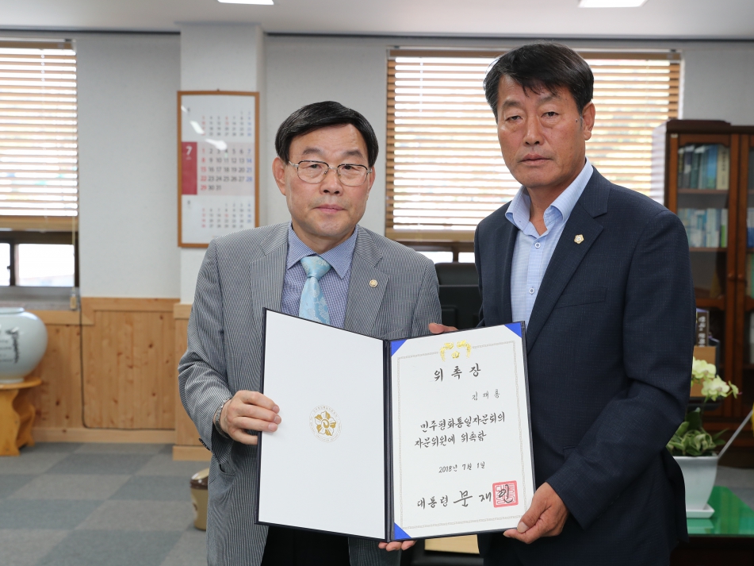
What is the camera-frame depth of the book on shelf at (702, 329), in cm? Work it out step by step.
Edges: (702, 308), (701, 346)
Real span across the view ≈ 20.1 cm
Span in the image = √((702 − 701)² + (346 − 308)²) = 38 px
Focal length ≈ 700 px
Distance = focal length × real span ÷ span in the image = 700 × 20.1 ÷ 38 = 370.3 cm
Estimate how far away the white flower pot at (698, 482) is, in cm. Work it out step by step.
Edges: (696, 456), (696, 517)
Real span across the view ≈ 19.8 cm
Span in the image = 517 − 456 = 61 px
Distance = focal length × real span ÷ span in the image = 700 × 19.8 ÷ 61 = 227.2 cm
